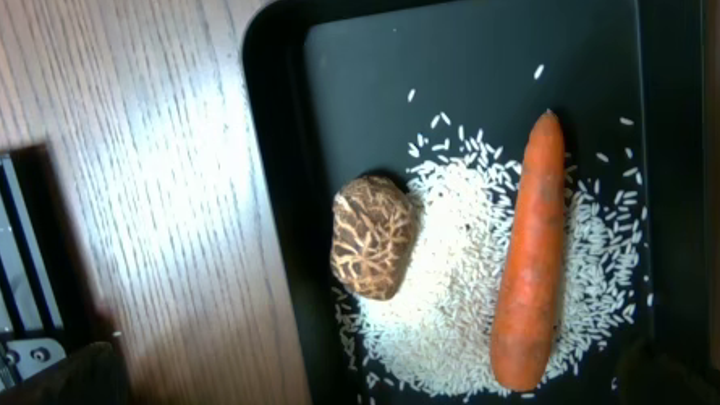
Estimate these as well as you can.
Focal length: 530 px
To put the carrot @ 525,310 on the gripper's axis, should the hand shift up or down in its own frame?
down
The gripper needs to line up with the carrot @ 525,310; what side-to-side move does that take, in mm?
73 mm to the right
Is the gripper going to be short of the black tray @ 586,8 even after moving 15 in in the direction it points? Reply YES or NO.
NO
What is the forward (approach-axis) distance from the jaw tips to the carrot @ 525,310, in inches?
5.0 in
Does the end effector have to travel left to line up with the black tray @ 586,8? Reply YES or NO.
NO
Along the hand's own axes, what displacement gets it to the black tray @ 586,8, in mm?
97 mm to the right; 39 mm up; 177 mm forward
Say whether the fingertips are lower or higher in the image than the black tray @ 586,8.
lower
